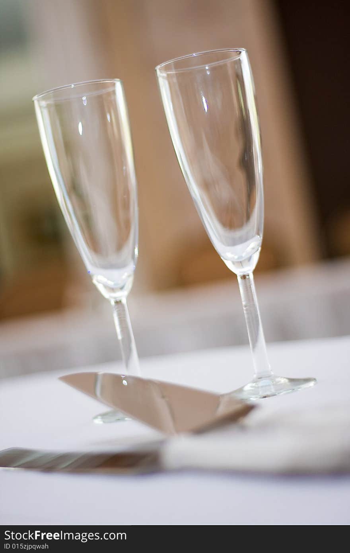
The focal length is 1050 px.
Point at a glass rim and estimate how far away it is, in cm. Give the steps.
Location: (74, 85)
Edges: (31, 98), (120, 79)
Apparent size = √((120 - 31)² + (98 - 79)²) = 91 px
Real size ≈ 5.5 cm
Depth = focal length · real size / apparent size = 1050 · 5.5 / 91 = 63.5 cm
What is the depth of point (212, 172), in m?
0.61
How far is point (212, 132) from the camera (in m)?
0.60
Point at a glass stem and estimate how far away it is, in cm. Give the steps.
Location: (253, 326)
Edges: (245, 275), (263, 376)
Apparent size = √((263 - 245)² + (376 - 275)²) = 103 px
Real size ≈ 6.3 cm
Depth = focal length · real size / apparent size = 1050 · 6.3 / 103 = 64.2 cm
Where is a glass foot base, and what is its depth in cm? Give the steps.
Location: (271, 386)
Edges: (232, 394), (315, 380)
Apparent size = √((315 - 232)² + (394 - 380)²) = 84 px
Real size ≈ 5.1 cm
Depth = focal length · real size / apparent size = 1050 · 5.1 / 84 = 63.8 cm
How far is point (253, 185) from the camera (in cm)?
62.0
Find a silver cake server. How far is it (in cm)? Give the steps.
Location: (161, 402)
Edges: (59, 378), (244, 415)
Apparent size = √((244 - 59)² + (415 - 378)²) = 189 px
Real size ≈ 10.2 cm
Depth = focal length · real size / apparent size = 1050 · 10.2 / 189 = 56.7 cm
